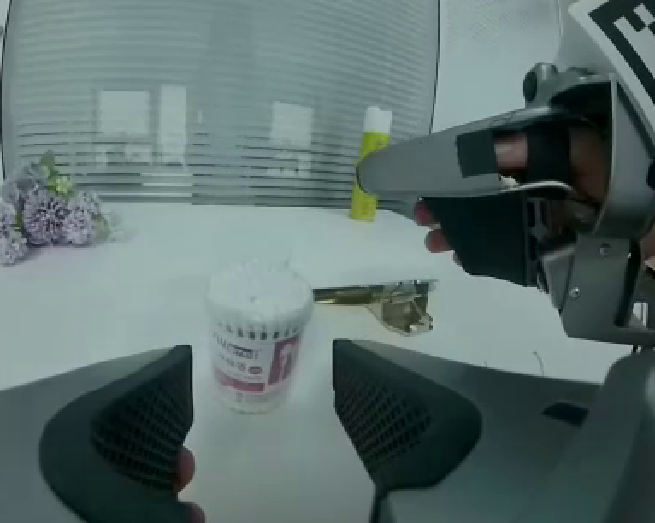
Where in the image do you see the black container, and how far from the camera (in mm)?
Not in the image.

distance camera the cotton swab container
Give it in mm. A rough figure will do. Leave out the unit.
107

